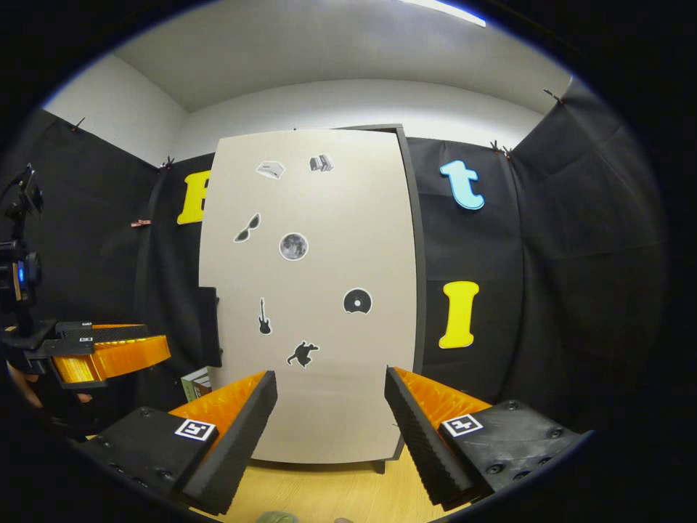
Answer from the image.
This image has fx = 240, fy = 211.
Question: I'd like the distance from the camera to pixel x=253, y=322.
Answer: ~36.5 centimetres

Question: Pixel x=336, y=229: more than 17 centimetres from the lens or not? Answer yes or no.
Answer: Yes

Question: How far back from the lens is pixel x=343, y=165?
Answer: ~39.8 centimetres

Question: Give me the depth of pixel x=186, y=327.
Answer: ~84.4 centimetres

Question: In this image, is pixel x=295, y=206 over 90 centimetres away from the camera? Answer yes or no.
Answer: No

